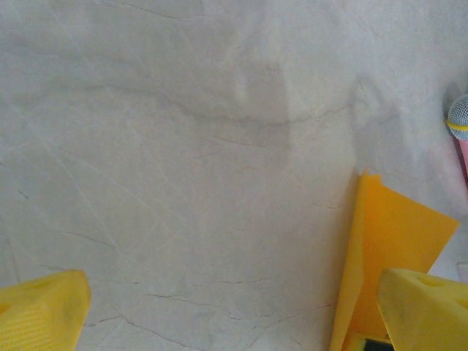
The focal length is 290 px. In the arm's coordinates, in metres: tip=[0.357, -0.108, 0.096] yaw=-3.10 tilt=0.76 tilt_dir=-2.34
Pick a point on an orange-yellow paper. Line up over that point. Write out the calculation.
Orange-yellow paper: at (377, 239)
Where the gripper would land: (151, 246)
Error right in the picture ≈ 0.192 m
Error up in the picture ≈ -0.014 m, ignoring height (the point only appears above the landing spot because of the viewpoint)
Picture right, in the arm's axes = (cos(yaw), sin(yaw)) = (cos(-3.10), sin(-3.10)) = (-0.999, -0.042)
Picture up, in the arm's axes = (-sin(yaw), cos(yaw)) = (0.042, -0.999)
Move = error right × picture right + error up × picture up = 0.192 × (-0.999, -0.042) + (-0.014) × (0.042, -0.999) = (-0.192, 0.006) m
Goal = tip + move = (0.357, -0.108) + (-0.192, 0.006) = (0.165, -0.102) m
Distance to move = √((-0.192)² + 0.006²) = 0.192 m
Already lined up (within 0.02 m)? 0.192 ≥ 0.02, so no
